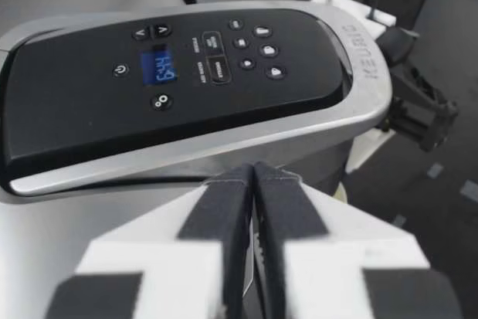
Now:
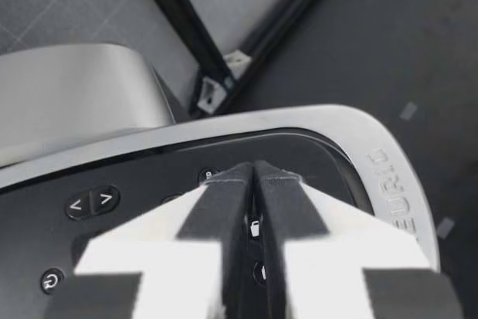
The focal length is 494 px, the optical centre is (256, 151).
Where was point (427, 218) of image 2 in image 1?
[383, 60]
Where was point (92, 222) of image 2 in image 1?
[151, 42]
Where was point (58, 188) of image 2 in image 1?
[127, 25]
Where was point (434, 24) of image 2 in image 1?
hidden
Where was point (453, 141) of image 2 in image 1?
[404, 157]
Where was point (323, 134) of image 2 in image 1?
[314, 13]
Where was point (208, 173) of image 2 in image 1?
[235, 22]
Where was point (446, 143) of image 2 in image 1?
[398, 158]
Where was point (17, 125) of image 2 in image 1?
[93, 4]
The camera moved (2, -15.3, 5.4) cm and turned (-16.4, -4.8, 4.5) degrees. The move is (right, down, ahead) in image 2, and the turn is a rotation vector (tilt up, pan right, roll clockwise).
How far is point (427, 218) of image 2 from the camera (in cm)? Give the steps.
Match in image 1: (383, 60)
Lens distortion: small
With the camera's turn undone = (383, 60) rotated by (16.4, 4.8, -4.5) degrees = (430, -117)
Disparity in y = -117 - 218 = -335 px
Pixels from centre = -117 - 151 = -268 px
Depth = (focal length · move down - pixels from centre · move ahead) / disparity = (494 · (-15.3) - (-268) · 5.4) / (-335) = (-7558.2 - (-1447.2)) / (-335) = -6111 / (-335) = 18.2 cm
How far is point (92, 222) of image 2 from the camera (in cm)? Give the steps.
Match in image 1: (151, 42)
Lens distortion: small
With the camera's turn undone = (151, 42) rotated by (16.4, 4.8, -4.5) degrees = (170, -109)
Disparity in y = -109 - 222 = -331 px
Pixels from centre = -109 - 151 = -260 px
Depth = (focal length · move down - pixels from centre · move ahead) / disparity = (494 · (-15.3) - (-260) · 5.4) / (-331) = (-7558.2 - (-1404)) / (-331) = -6154.2 / (-331) = 18.6 cm
